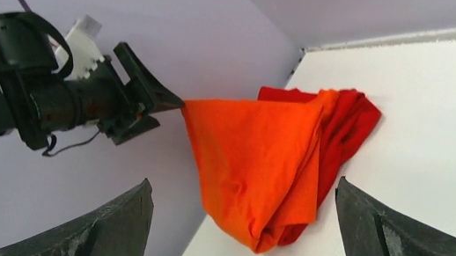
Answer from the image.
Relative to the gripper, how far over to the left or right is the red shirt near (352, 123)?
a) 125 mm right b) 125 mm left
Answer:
a)
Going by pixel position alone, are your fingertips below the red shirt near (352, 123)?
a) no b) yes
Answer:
b)
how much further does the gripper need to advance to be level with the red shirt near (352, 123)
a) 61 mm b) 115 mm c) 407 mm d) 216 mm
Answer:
d)
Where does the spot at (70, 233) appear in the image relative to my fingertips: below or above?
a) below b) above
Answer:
a)
